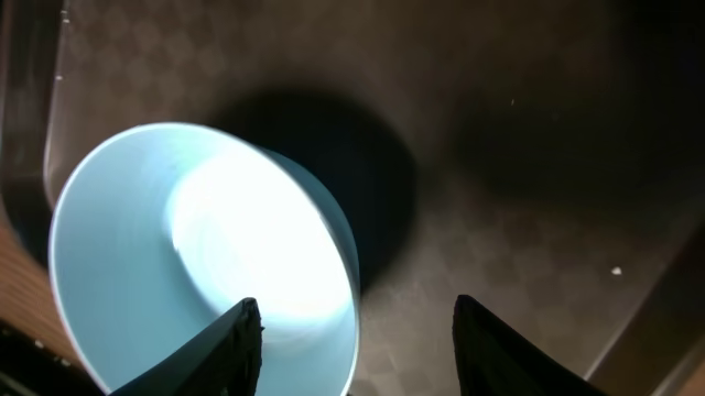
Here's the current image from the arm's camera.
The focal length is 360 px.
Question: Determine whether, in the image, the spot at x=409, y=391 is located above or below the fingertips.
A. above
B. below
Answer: B

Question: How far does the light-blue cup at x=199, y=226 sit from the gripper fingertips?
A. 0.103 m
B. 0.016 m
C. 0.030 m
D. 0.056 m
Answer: A

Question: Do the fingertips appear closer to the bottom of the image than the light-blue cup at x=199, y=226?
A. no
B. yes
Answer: B

